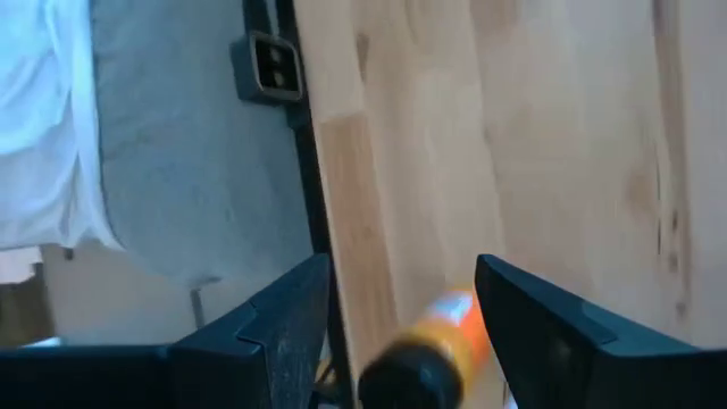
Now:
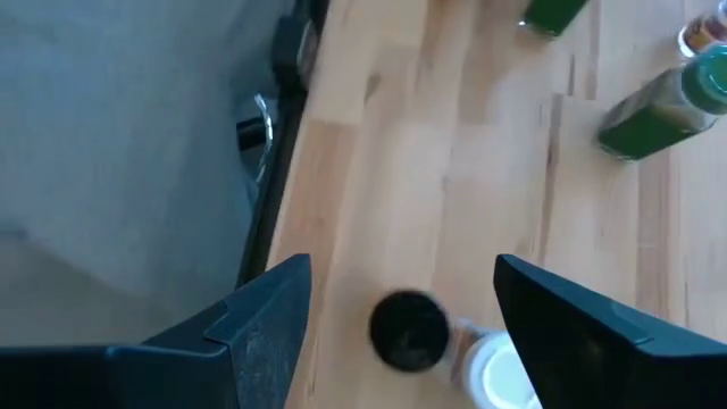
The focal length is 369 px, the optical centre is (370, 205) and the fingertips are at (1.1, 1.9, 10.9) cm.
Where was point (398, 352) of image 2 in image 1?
out of view
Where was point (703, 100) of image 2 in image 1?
out of view
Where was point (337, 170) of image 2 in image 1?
[363, 170]
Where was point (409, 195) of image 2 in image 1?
[447, 169]
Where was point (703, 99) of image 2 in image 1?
out of view
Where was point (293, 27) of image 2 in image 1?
[245, 53]
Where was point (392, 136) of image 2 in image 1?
[407, 103]
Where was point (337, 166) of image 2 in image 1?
[361, 165]
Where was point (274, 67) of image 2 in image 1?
[253, 101]
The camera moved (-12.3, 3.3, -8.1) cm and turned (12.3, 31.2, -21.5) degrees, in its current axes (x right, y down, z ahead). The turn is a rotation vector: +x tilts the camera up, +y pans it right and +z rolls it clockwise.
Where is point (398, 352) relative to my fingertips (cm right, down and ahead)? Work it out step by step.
Same point in image 1: out of view, so can't triangulate
Estimated depth ≈ 20.6 cm
Right of the camera = (x - centre x) · depth / focal length = (398 - 370) · 20.6 / 369 = 1.6 cm
Down from the camera = (y - centre y) · depth / focal length = (352 - 205) · 20.6 / 369 = 8.2 cm
Offset = (right, down, depth) - fingertips = (1.6, 8.2, 20.6) - (1.1, 1.9, 10.9) = (0.5, 6.3, 9.7) cm
Is that point where the fingertips would close? no
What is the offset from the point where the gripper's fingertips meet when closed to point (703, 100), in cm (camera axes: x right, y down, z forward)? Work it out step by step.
Same point in image 1: out of view, so can't triangulate
Estimated depth ≈ 24.5 cm
Right of the camera ≈ 22.4 cm
Down from the camera ≈ -7.1 cm
Offset = (right, down, depth) - fingertips = (22.4, -7.1, 24.5) - (1.1, 1.9, 10.9) = (21.3, -9.0, 13.6) cm
Is that point where the fingertips would close? no
